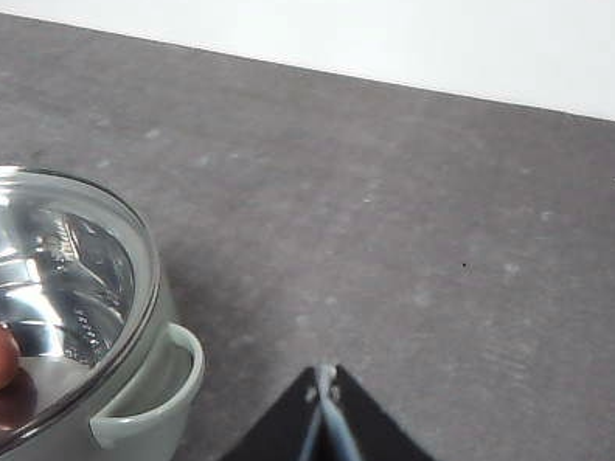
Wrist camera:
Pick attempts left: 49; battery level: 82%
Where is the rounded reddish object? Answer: Inside the pot
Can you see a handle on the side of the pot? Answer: Yes, a looped one
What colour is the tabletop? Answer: The tabletop is a dark brownish grey.
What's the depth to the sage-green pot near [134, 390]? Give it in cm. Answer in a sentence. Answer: In camera coordinates, the sage-green pot near [134, 390] has a depth of 36.5 cm.
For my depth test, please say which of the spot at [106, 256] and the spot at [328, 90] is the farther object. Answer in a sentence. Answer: Of the spot at [106, 256] and the spot at [328, 90], the more remote from the camera is the spot at [328, 90].
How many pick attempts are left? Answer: 49 attempts
